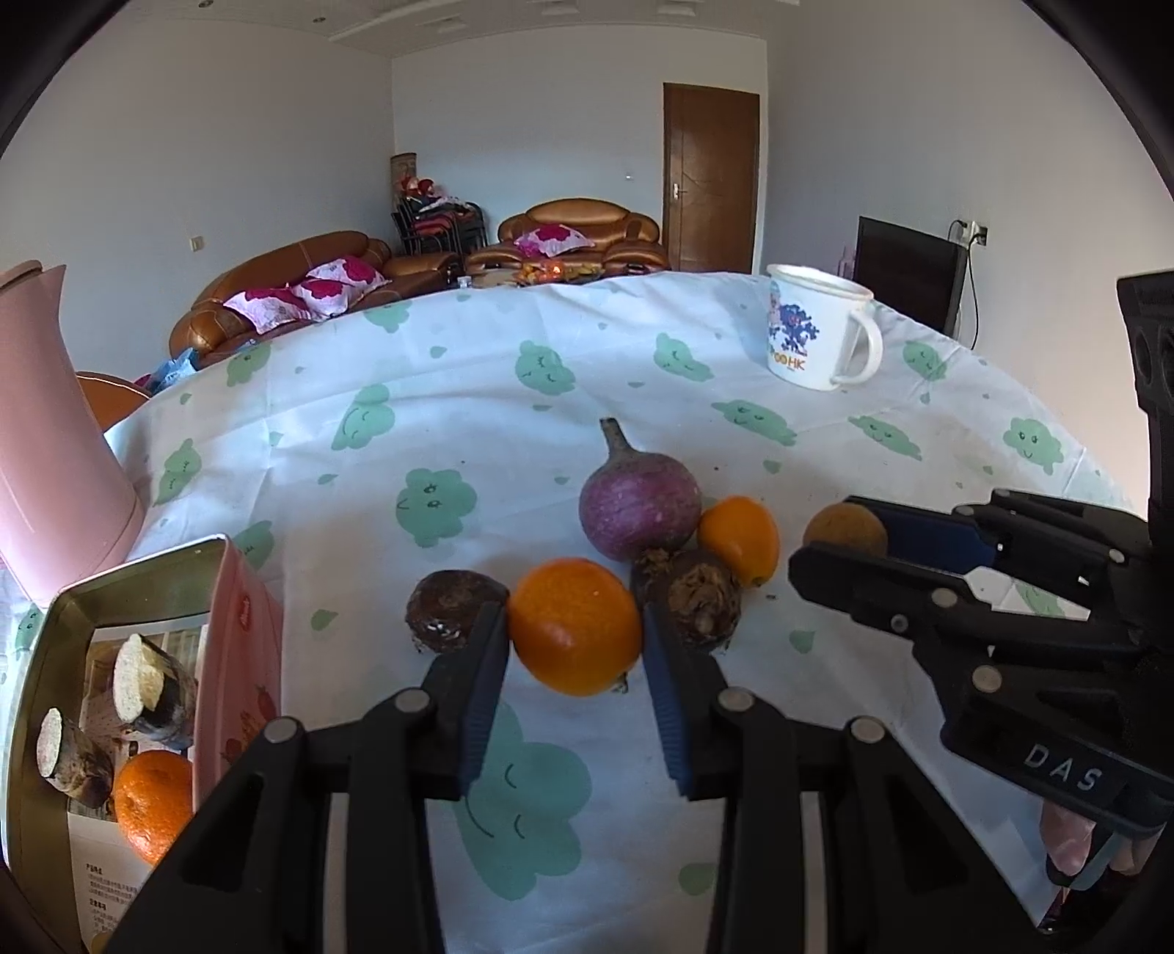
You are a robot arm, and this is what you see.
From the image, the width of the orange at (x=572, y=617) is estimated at 3.7 cm.
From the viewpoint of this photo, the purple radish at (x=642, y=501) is 16.9 cm away.
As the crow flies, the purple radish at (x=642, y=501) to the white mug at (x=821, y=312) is 26.3 cm.
